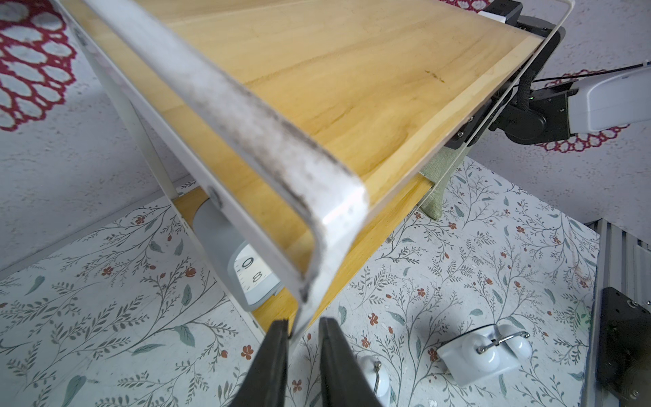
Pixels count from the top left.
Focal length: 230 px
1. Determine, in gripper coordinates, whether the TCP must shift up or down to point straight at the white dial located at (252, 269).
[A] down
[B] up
A
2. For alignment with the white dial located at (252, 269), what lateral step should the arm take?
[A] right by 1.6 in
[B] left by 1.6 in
B
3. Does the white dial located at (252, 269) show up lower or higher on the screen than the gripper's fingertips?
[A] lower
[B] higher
B
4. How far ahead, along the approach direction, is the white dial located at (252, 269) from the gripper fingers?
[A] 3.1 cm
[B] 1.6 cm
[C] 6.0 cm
C
